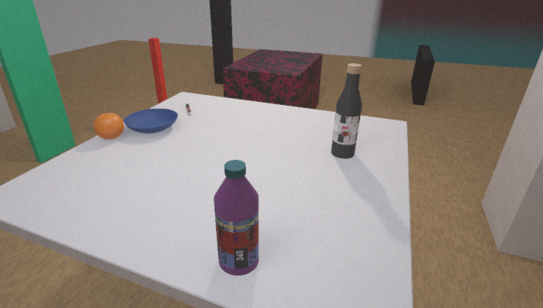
- how far away is the bowl seen at (x=151, y=120) from the camera in this shot
Use mm. No need to be exact.
- 1005 mm.
- how far away is the bottle seen at (x=237, y=221) from the camera in this shot
Use mm. No need to be exact.
- 446 mm.
- how far away is pixel (x=272, y=142) from the camera in this shot
Use mm. No need to be exact.
- 899 mm.
- how far away is pixel (x=353, y=110) from the camera in this shot
Use mm. No need to be exact.
- 763 mm.
- how far away is pixel (x=258, y=255) from the camera in this shot
Use mm. No need to be exact.
- 511 mm.
